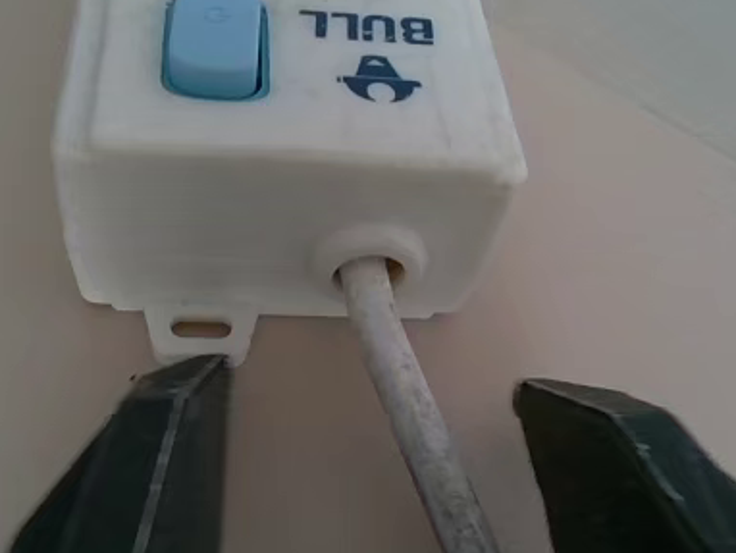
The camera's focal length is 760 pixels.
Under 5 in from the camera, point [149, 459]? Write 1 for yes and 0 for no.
1
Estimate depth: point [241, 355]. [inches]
4.6 in
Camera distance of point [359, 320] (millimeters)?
100 mm
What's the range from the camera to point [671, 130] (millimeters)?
173 mm
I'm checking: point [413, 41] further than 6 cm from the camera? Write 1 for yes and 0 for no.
1
